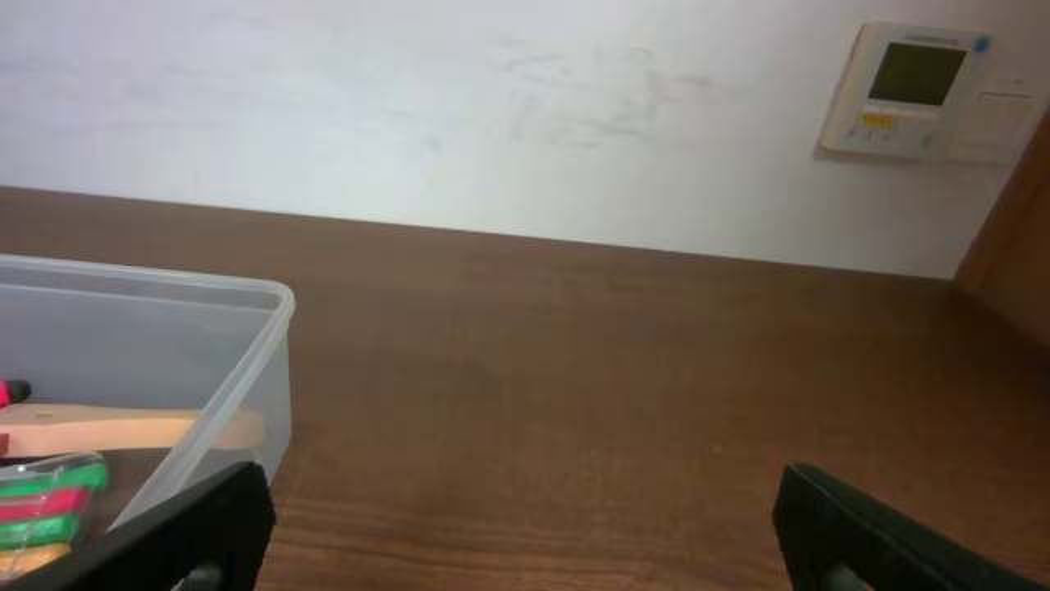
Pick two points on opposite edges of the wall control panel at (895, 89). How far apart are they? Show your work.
True size ~ 14.1 cm
Endpoints: (842, 84), (974, 98)
Size in pixels = sqrt((974 - 842)**2 + (98 - 84)**2) = 133 px
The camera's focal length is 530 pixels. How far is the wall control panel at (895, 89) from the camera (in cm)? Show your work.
Depth = focal length * true size / size in pixels = 530 * 14.1 / 133 = 56.2 cm
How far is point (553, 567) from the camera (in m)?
0.27
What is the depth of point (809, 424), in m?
0.39
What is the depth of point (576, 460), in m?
0.34
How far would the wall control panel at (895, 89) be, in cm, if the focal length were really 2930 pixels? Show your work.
Depth = focal length * true size / size in pixels = 2930 * 14.1 / 133 = 310.6 cm
